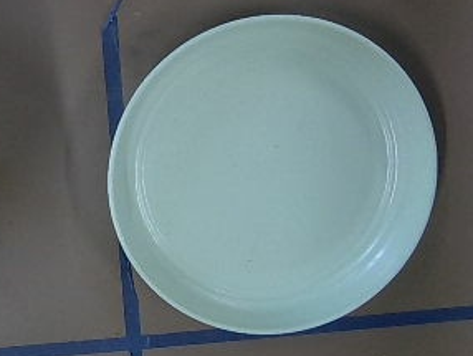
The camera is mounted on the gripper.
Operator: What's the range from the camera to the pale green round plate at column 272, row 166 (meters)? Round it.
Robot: 0.48 m
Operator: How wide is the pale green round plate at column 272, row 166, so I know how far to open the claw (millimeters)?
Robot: 199 mm
